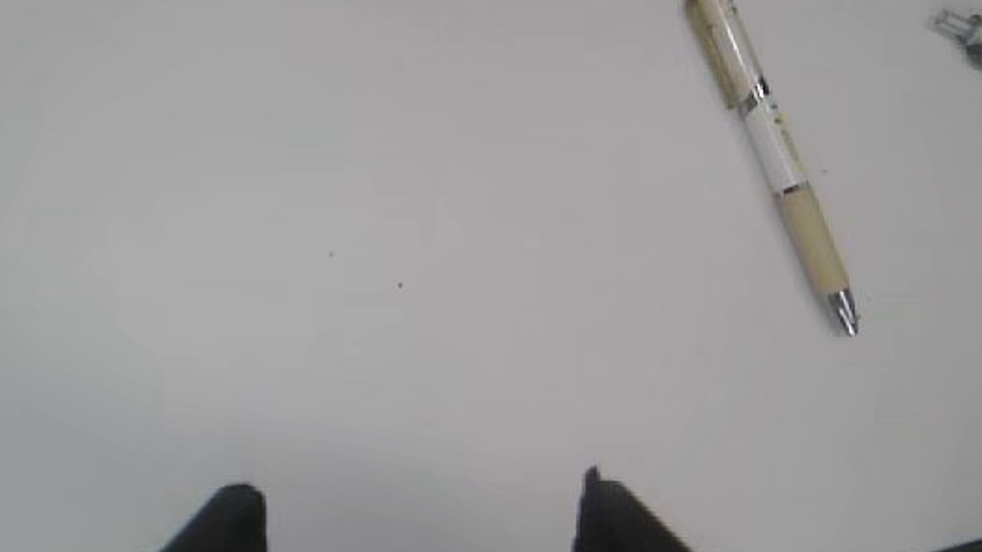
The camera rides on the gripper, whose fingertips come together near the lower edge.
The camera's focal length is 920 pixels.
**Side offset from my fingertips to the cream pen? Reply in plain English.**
Best guess: 0.122 m right.

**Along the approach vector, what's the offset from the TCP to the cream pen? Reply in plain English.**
0.224 m ahead.

